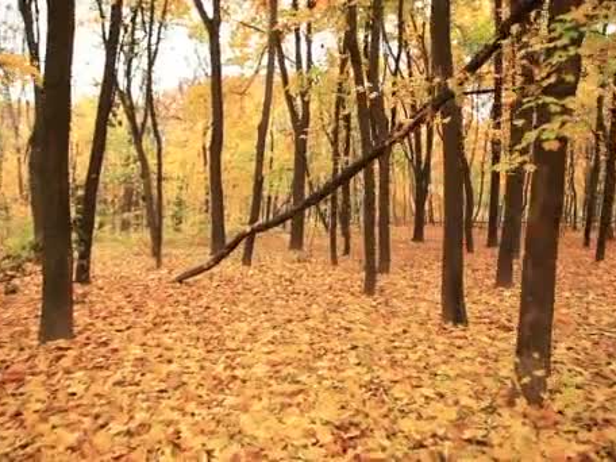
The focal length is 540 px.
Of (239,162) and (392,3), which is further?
(239,162)

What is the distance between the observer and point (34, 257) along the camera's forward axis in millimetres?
13771

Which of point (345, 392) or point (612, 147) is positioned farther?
point (612, 147)

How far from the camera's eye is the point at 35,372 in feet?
21.3

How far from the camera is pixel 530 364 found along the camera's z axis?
543cm

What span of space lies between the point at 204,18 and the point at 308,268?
7.24m

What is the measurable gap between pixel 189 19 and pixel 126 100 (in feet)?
12.2

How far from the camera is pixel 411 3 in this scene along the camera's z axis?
45.2ft

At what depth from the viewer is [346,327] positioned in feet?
27.9

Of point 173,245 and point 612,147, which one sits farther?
point 173,245

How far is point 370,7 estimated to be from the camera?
10199 mm

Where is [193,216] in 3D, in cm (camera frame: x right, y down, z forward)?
(-626, -78, 3007)

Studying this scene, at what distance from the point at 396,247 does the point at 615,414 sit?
15511 mm

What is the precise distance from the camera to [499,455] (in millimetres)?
4420

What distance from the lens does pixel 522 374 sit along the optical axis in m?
5.46

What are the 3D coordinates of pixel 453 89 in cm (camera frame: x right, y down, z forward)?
(145, -141, 539)

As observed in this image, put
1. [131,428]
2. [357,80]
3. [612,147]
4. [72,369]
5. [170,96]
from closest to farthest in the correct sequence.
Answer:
[131,428] < [72,369] < [357,80] < [612,147] < [170,96]

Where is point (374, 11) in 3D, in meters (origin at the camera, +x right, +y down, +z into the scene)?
(1.25, -4.09, 10.07)

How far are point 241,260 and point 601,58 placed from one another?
43.1 feet

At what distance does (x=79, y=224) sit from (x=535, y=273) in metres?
10.6

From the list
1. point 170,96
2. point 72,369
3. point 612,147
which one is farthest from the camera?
point 170,96

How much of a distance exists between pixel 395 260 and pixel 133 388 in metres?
11.9

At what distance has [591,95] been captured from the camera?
6.97m
